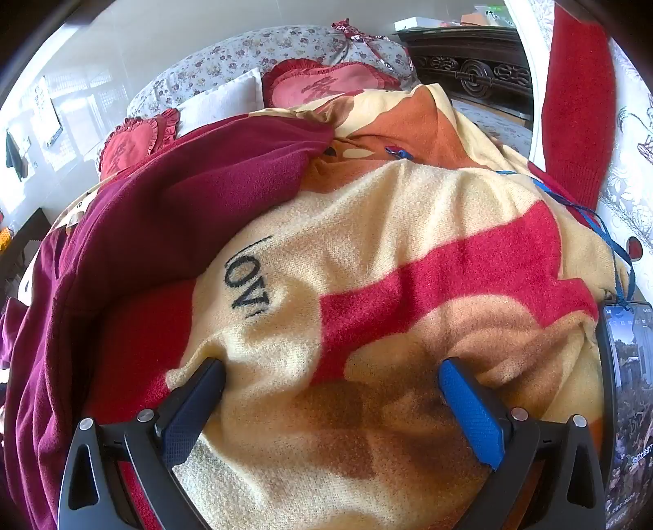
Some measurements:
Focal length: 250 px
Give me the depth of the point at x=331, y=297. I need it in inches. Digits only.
4.6
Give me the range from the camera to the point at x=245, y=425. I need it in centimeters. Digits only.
7.9
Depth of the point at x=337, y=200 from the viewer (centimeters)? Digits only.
13.8
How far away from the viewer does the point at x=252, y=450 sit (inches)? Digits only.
2.9
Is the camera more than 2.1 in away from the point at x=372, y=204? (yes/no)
yes
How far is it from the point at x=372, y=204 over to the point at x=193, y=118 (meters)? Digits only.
0.756
